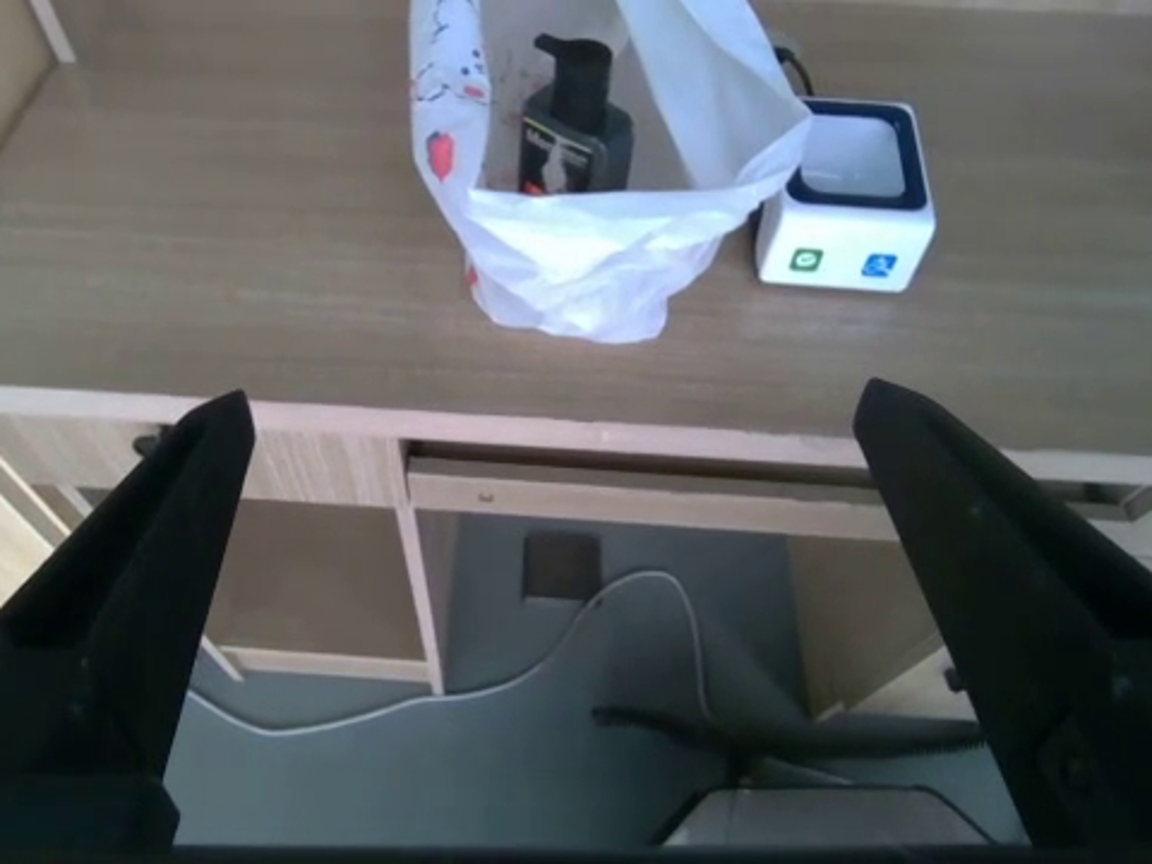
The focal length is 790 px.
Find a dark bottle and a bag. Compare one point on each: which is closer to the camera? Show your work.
Dark bottle: pixel (577, 128), depth ≈ 43.3 cm
Bag: pixel (582, 260), depth ≈ 38.9 cm
Compare the depths: 38.9 < 43.3
Closer to the camera: bag
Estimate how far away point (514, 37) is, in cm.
57.1
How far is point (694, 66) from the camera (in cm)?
43.9
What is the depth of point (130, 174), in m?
0.563
